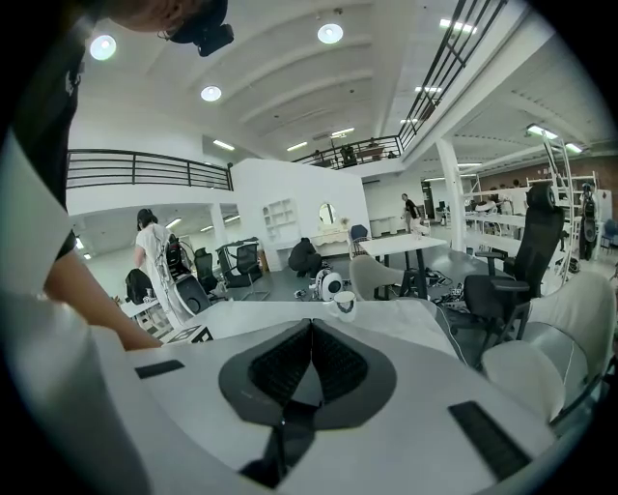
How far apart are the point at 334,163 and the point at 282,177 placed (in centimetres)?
261.8

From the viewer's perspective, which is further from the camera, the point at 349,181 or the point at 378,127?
the point at 378,127

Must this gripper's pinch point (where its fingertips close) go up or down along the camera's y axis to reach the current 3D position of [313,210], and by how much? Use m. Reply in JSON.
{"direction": "up", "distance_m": 1.102}

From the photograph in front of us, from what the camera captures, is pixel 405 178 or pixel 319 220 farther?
pixel 405 178

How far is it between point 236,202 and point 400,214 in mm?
6448

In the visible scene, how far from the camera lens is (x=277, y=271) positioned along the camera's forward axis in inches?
162.43

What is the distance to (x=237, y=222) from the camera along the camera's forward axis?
20.302 ft

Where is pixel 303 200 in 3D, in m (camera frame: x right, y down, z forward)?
(-0.214, -1.330, 3.924)

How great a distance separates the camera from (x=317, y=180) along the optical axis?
3.732 meters

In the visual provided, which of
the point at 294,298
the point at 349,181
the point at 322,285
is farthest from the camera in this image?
the point at 349,181

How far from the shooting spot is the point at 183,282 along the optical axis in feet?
3.699

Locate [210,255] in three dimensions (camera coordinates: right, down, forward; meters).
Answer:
(-2.106, 0.151, 2.664)

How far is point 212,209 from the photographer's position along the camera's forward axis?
384.3cm

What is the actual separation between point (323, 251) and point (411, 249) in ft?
9.865

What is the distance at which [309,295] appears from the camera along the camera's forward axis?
7.449ft

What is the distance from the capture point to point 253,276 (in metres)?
2.337

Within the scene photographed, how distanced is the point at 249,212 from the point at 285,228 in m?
1.406

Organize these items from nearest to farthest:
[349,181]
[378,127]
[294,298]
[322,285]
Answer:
[322,285], [294,298], [349,181], [378,127]

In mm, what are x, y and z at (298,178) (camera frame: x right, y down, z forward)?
(-351, -1962, 3830)

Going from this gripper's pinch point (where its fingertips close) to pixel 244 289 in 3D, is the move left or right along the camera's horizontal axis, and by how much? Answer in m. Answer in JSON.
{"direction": "left", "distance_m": 1.605}

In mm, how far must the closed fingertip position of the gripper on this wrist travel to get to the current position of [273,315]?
623

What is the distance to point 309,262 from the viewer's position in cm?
293.8

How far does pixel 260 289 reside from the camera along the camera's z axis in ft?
9.906

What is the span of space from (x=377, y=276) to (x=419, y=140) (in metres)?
3.984

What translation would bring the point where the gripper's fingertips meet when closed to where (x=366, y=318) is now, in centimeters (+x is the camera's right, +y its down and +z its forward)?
(20.9, 20.5, 38.0)

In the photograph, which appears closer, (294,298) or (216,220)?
(294,298)

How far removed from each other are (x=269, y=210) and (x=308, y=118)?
17.228 feet
